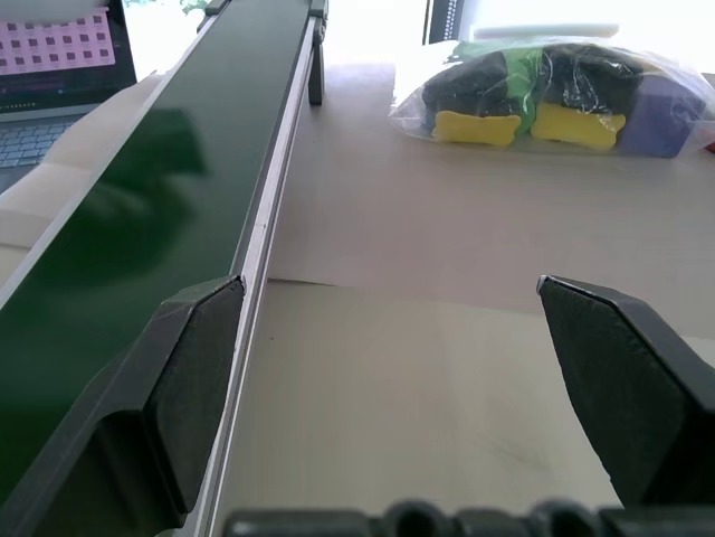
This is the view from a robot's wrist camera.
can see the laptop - Yes.
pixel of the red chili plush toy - Not in this picture.
